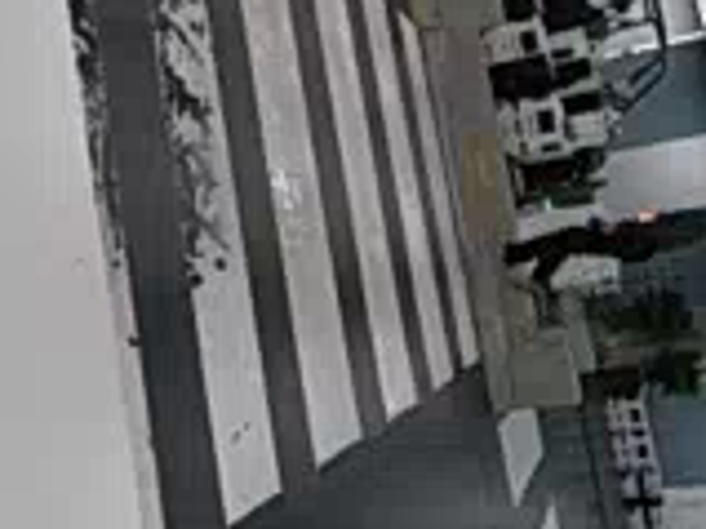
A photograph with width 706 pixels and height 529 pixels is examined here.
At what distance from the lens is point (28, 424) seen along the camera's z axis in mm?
564

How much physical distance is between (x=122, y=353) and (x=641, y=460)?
44.180 ft

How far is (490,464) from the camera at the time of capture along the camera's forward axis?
6.162 m

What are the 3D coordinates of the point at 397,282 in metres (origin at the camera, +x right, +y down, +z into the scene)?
(0.194, 0.077, 4.745)

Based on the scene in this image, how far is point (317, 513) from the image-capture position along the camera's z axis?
3.197m

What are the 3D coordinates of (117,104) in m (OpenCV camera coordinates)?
(-0.579, -0.392, 2.295)

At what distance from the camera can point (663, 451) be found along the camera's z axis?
574.12 inches

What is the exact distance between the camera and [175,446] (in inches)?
91.70

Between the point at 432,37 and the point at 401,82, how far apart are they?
4.052 ft

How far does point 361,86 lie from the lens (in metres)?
4.777

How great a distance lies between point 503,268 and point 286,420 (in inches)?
177.25

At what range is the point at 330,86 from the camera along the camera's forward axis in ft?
13.710

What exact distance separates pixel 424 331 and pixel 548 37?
5.515m

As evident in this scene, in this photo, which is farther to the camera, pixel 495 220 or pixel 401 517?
pixel 495 220

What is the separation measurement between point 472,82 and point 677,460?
8.699 m

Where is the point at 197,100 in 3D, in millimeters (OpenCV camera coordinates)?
(-461, -485, 2789)

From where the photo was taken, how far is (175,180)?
8.359 feet

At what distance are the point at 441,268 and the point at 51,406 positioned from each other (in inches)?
208.31

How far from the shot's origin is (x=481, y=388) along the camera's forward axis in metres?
6.399
